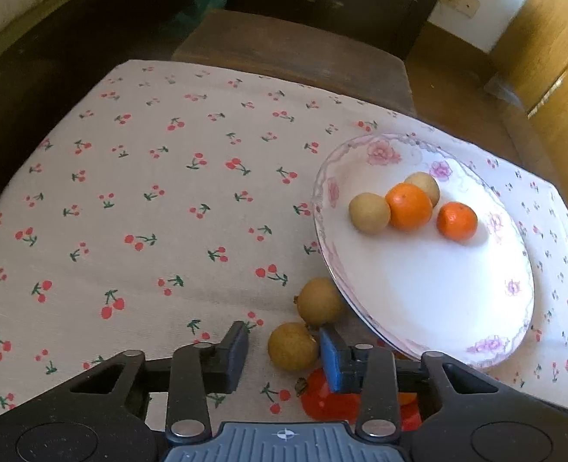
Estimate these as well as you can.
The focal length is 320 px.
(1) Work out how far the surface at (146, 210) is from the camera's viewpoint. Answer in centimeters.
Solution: 19.1 cm.
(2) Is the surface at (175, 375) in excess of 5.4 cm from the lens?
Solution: Yep.
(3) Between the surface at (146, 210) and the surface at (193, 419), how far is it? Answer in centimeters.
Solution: 15.6 cm.
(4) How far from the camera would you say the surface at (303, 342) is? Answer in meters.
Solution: 0.151 m.
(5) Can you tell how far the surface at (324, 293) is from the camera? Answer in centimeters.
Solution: 16.1 cm.
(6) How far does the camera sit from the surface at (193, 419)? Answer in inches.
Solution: 2.4 in.
